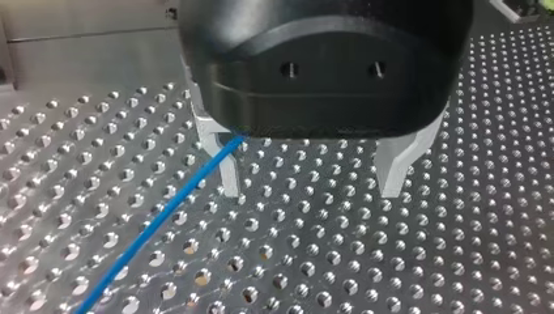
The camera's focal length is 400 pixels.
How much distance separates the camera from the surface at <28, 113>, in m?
0.261 m
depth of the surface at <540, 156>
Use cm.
36.8 cm
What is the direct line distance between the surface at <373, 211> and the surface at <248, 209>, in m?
0.090 m
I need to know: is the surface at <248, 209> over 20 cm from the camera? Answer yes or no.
Yes
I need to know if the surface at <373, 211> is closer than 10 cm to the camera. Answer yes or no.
No
